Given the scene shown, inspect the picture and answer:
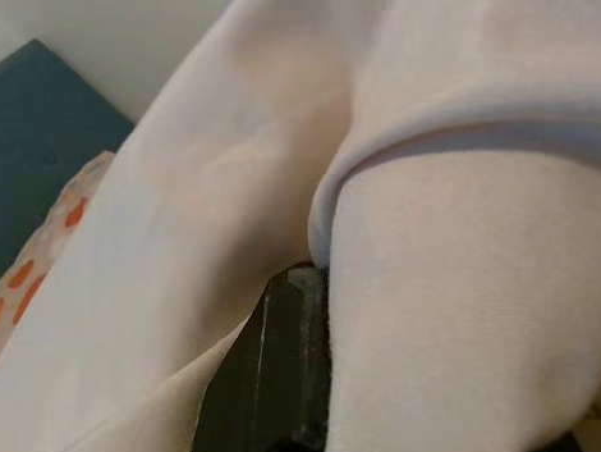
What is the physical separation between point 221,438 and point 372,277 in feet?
0.086

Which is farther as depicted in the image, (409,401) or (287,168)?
(287,168)

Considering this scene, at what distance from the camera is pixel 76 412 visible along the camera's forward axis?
0.291 ft

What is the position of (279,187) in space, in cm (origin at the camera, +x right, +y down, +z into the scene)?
(-0.4, -0.7, 8.9)

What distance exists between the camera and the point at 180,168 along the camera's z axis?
0.344 feet

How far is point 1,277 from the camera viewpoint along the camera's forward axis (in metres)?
0.950

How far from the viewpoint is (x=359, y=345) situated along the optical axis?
61 mm

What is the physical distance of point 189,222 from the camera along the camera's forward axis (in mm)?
95

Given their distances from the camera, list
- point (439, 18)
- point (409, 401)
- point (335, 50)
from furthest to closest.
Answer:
point (335, 50)
point (439, 18)
point (409, 401)

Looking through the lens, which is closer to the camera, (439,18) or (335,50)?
(439,18)

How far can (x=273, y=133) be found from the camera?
96 millimetres

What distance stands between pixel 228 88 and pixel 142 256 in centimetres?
3.8

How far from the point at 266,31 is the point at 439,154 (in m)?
0.057

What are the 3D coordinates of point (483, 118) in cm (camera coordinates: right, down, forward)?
(2.3, -1.3, 6.5)

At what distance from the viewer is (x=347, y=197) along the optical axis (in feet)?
0.235

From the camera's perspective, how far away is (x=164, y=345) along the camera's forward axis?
8.4 centimetres

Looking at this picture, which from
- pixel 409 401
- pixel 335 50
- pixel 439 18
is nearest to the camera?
pixel 409 401

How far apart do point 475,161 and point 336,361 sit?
3.0 cm

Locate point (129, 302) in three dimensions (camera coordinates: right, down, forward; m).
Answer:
(-0.031, 0.014, 0.092)

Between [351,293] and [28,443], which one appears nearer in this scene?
[351,293]

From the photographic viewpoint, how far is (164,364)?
3.26 inches

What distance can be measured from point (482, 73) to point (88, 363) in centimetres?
8.0
